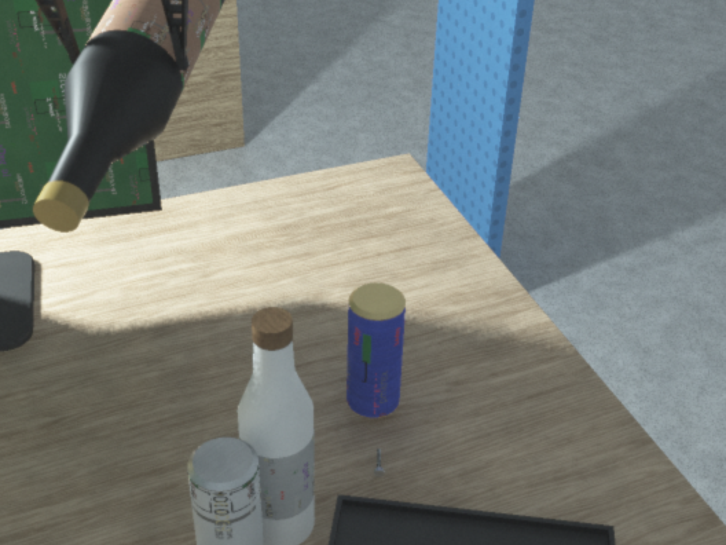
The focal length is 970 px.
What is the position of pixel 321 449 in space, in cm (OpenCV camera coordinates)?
(-4.0, 16.7, 92.3)

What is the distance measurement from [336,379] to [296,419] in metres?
0.249

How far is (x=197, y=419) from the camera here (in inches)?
37.43

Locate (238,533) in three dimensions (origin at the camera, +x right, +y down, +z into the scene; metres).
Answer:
(-0.095, 0.200, 0.751)

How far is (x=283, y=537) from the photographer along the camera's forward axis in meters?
0.823

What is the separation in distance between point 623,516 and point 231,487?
0.367 m

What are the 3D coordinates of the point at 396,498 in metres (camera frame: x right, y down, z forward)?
(0.030, 0.204, 0.878)

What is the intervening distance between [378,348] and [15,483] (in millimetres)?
348

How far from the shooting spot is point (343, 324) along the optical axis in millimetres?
1067

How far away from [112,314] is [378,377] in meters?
0.332

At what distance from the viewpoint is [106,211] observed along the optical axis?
104.1 cm

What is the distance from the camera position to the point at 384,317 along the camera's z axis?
2.870 feet

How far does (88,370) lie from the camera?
1.000 meters

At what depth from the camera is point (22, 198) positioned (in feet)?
3.306

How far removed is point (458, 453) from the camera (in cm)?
92.3

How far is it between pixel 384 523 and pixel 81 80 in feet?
1.476

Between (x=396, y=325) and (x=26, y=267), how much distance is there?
0.477 metres

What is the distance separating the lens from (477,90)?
2.290 m
